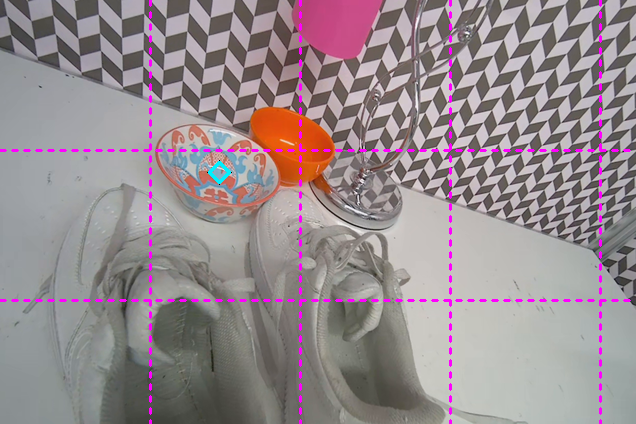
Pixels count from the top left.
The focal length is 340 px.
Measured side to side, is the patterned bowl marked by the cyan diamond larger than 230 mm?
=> nope
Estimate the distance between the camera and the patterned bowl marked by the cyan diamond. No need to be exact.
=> The picture puts the patterned bowl marked by the cyan diamond at a depth of 409 mm.
